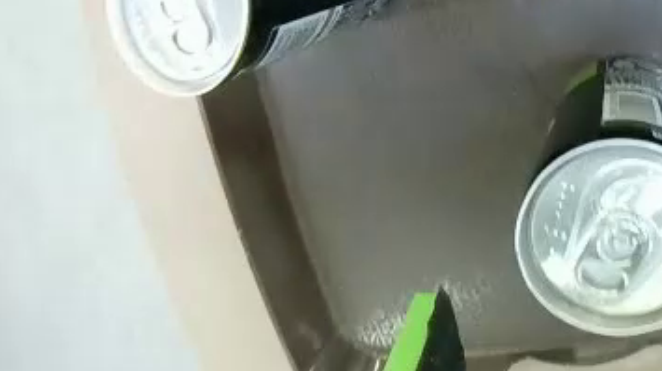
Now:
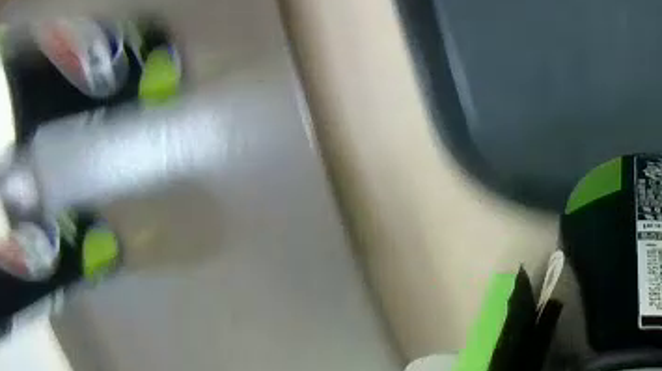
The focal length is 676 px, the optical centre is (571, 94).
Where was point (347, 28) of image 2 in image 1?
out of view
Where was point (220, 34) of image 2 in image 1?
out of view
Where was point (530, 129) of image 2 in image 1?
out of view
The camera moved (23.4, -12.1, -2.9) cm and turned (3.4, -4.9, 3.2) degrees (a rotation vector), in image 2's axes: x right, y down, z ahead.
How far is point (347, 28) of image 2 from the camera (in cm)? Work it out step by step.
Match in image 1: out of view, so can't triangulate
Depth by eye ≈ 26.9 cm
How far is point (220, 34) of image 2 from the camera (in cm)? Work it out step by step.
Match in image 1: out of view, so can't triangulate
Depth by eye ≈ 27.3 cm
